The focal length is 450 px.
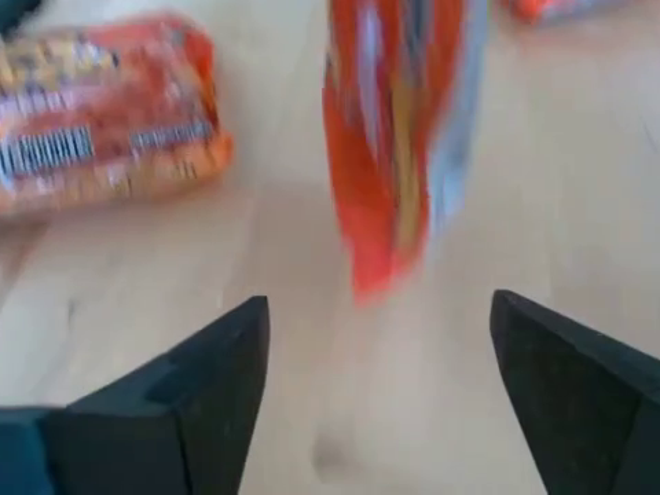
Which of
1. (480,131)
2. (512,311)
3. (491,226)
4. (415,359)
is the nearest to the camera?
(512,311)

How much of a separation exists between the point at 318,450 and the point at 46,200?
154 mm

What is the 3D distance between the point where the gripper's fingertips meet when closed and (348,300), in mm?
82

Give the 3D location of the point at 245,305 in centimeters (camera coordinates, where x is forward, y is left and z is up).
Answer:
(10.0, 1.9, -1.3)

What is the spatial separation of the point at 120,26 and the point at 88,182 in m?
0.097

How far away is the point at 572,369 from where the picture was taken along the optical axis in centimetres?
7.4

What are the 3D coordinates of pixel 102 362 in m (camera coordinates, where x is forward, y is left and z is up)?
(0.172, 0.088, -0.044)

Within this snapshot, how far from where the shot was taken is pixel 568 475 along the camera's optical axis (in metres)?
0.077

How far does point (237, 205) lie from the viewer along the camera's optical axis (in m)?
0.217

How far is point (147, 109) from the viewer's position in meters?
0.202

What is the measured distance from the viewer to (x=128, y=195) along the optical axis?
0.209 metres

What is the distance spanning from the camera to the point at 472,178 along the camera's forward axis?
9.04 inches

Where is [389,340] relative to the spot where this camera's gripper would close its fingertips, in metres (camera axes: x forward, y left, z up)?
(0.072, -0.014, -0.019)

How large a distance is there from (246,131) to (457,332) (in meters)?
0.151

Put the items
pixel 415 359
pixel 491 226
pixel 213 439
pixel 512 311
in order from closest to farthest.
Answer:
pixel 213 439
pixel 512 311
pixel 415 359
pixel 491 226

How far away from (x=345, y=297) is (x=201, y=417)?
0.418 ft

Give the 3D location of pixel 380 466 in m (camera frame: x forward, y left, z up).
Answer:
(0.155, -0.017, -0.076)

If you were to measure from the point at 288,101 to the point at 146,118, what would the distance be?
0.283 feet

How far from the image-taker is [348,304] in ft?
0.621

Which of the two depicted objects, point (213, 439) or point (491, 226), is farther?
point (491, 226)

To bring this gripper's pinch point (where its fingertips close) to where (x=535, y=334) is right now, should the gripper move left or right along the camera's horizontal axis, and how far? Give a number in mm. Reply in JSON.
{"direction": "right", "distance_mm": 29}

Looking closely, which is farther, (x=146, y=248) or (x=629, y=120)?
(x=629, y=120)

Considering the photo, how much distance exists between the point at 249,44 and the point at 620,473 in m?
0.289

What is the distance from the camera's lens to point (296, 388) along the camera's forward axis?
6.65 inches

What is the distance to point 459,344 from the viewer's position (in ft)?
0.593

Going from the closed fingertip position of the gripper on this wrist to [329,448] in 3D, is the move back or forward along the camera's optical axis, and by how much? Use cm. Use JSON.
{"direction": "forward", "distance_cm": 4.8}

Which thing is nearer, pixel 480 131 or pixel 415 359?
pixel 415 359
